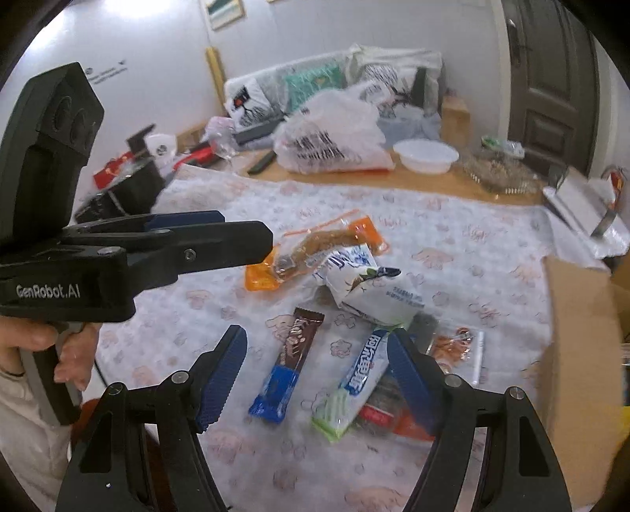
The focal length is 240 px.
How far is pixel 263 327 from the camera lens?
0.810 feet

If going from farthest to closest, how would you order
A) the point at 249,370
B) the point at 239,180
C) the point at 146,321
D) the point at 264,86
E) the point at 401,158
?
the point at 264,86
the point at 239,180
the point at 401,158
the point at 146,321
the point at 249,370

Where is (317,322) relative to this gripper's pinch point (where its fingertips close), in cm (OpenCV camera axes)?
(0.3, 1.6, 10.1)

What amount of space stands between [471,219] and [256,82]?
78.17 inches

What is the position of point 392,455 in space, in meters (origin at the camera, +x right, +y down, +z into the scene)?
(0.061, 0.145, 0.139)

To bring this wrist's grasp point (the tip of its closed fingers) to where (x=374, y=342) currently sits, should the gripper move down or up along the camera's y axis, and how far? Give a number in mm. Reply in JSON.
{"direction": "down", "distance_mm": 28}

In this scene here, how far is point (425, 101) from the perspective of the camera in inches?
42.34

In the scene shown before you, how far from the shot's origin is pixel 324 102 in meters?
0.361

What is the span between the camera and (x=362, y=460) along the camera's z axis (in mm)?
141

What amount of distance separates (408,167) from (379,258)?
10.78 inches

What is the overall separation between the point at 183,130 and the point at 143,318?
2049mm

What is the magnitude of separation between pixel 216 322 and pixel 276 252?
0.384 feet

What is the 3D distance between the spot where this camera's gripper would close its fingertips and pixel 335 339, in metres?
0.102

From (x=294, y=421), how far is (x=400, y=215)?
0.303 m

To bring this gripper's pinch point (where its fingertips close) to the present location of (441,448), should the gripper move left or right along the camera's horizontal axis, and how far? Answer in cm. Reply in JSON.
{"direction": "right", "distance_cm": 3.2}

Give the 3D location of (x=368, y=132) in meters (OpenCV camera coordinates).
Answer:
(0.107, -0.268, 0.417)

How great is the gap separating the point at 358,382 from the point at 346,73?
171.4 centimetres

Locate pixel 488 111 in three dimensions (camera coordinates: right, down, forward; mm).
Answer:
(1152, -1032, 1023)

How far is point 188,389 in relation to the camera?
0.066m

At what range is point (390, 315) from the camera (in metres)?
0.199

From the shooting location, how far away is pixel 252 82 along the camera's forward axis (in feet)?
4.913

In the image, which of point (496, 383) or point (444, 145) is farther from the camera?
point (444, 145)

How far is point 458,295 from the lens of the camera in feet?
0.748

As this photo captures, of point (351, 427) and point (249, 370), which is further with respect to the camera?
point (249, 370)

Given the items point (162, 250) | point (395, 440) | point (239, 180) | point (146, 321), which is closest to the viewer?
point (162, 250)

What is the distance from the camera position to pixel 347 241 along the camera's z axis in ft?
1.007
